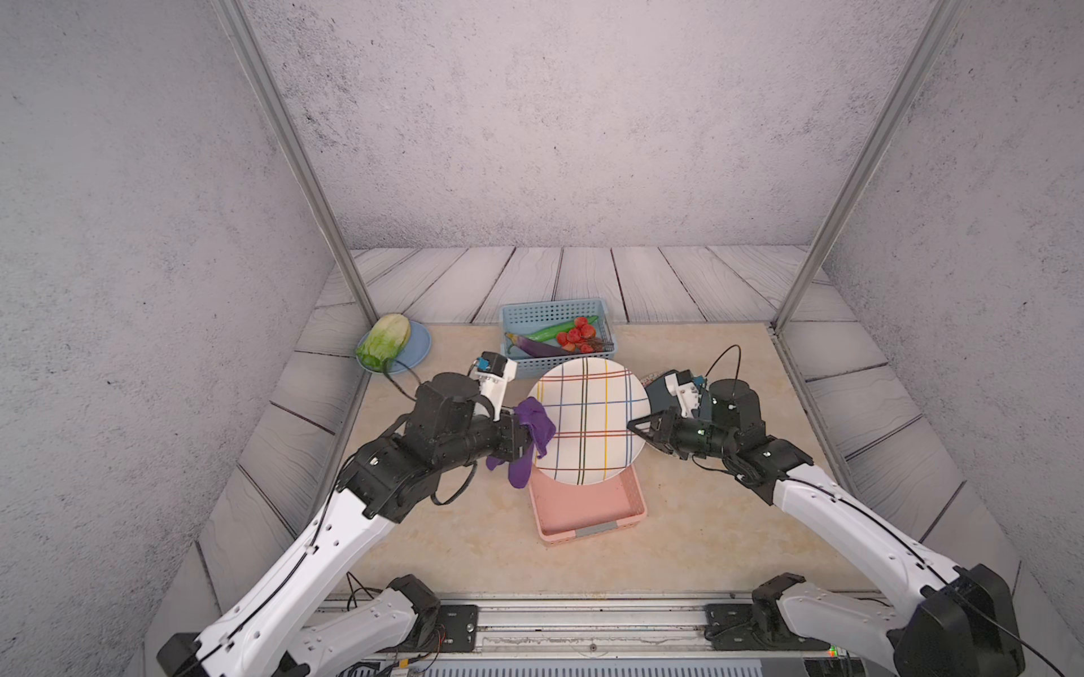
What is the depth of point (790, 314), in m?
1.21
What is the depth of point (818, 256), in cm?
106.6
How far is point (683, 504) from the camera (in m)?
0.90
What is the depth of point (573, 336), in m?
1.14
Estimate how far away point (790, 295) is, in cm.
117.7
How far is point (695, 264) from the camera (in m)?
1.12
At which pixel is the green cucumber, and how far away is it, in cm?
(545, 335), 118.4 cm
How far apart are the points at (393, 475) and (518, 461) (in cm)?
17.9
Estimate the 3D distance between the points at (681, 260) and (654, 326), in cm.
21.6
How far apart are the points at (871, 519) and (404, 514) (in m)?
0.53
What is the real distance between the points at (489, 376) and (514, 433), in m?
0.09
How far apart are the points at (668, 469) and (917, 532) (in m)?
0.47
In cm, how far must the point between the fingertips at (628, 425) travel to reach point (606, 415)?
4.7
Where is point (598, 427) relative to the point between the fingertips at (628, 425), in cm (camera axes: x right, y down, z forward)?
-5.4, 0.7, 1.7
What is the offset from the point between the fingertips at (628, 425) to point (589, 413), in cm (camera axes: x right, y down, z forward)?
-6.7, -1.7, 4.0
